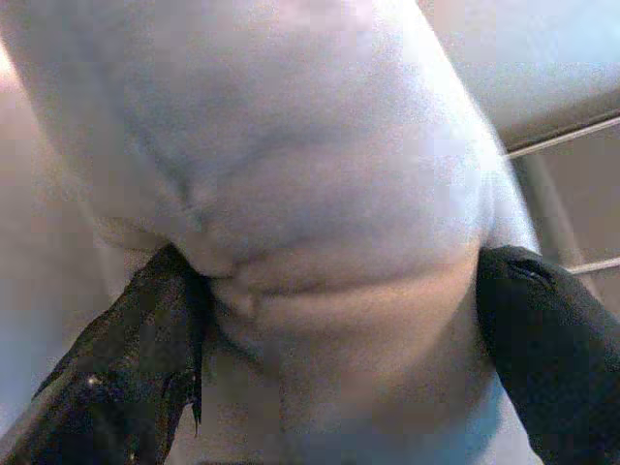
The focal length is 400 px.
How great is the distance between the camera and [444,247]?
7.7 cm

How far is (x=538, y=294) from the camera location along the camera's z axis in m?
0.074

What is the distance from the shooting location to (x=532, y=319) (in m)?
0.074

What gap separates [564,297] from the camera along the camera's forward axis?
7.1cm

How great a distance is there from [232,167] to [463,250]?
1.90 inches

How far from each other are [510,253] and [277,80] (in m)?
0.058

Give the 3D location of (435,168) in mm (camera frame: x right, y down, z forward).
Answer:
(22, -13, 75)

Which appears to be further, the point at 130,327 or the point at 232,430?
the point at 232,430

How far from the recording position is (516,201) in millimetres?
101

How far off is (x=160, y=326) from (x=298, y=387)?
0.095 ft

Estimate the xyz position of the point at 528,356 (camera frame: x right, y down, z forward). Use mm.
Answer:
(40, 23, 75)

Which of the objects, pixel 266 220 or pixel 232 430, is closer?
pixel 266 220

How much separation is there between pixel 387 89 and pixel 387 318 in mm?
41

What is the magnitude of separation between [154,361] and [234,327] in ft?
0.061

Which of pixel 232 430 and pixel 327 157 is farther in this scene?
pixel 232 430

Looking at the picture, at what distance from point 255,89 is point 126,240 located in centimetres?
5.0

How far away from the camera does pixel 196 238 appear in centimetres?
7.2

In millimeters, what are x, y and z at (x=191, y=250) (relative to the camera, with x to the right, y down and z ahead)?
(-23, 3, 74)

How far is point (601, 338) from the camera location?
0.063m

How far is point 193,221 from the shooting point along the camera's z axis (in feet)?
0.228

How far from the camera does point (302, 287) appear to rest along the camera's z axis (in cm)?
7.2
